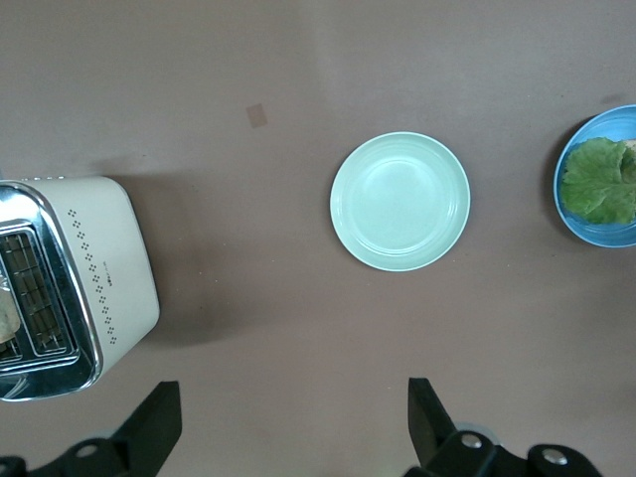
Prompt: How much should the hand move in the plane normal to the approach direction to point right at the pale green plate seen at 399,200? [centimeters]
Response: right 12.4 cm, up 8.9 cm

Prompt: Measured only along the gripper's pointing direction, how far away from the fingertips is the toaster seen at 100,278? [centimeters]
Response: approximately 28.9 cm

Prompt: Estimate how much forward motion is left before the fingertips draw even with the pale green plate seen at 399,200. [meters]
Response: approximately 0.407 m

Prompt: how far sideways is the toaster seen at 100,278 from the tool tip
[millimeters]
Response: left 251 mm

